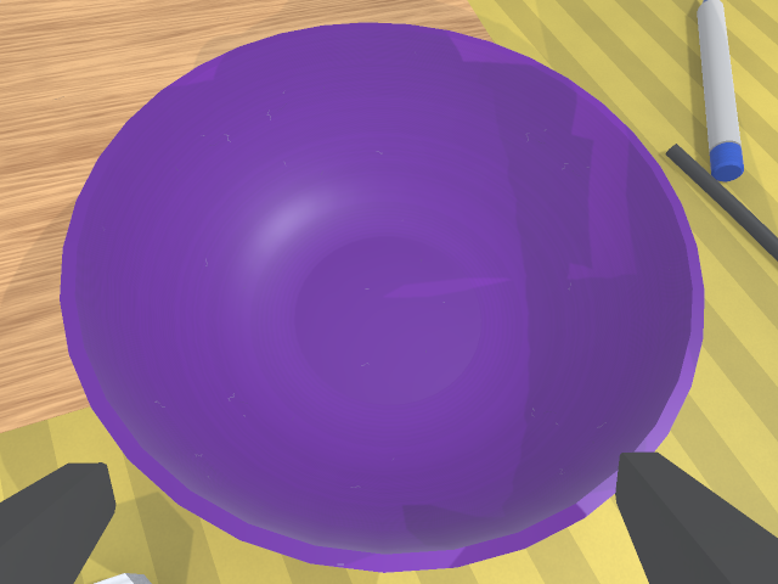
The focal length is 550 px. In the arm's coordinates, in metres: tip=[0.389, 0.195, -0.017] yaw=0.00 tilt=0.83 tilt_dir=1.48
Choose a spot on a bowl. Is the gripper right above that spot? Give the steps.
Bowl: at (381, 296)
Where the gripper would land, going straight down: (363, 508)
Gap right in the image ≈ 0.004 m
Gap up in the image ≈ 0.069 m
Image right, in the arm's axes = (cos(yaw), sin(yaw)) = (cos(0.00), sin(0.00)) = (1.000, 0.000)
Image up, in the arm's axes = (-sin(yaw), cos(yaw)) = (0.000, 1.000)
Move = gap right × image right + gap up × image up = 0.004 × (1.000, 0.000) + 0.069 × (0.000, 1.000) = (0.004, 0.069) m
Goal = tip + move = (0.389, 0.195) + (0.004, 0.069) = (0.393, 0.264) m
Distance to move = √(0.004² + 0.069²) = 0.069 m
Lined up (within 0.02 m)? 0.069 ≥ 0.02, so no
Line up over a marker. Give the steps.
Marker: at (719, 94)
Where the gripper would land, going straight down: (363, 508)
Gap right in the image ≈ 0.148 m
Gap up in the image ≈ 0.170 m
Image right, in the arm's axes = (cos(yaw), sin(yaw)) = (cos(0.00), sin(0.00)) = (1.000, 0.000)
Image up, in the arm's axes = (-sin(yaw), cos(yaw)) = (0.000, 1.000)
Move = gap right × image right + gap up × image up = 0.148 × (1.000, 0.000) + 0.170 × (0.000, 1.000) = (0.148, 0.170) m
Goal = tip + move = (0.389, 0.195) + (0.148, 0.170) = (0.537, 0.365) m
Distance to move = √(0.148² + 0.170²) = 0.225 m
Lined up before moving (within 0.02 m)? 0.225 ≥ 0.02, so no
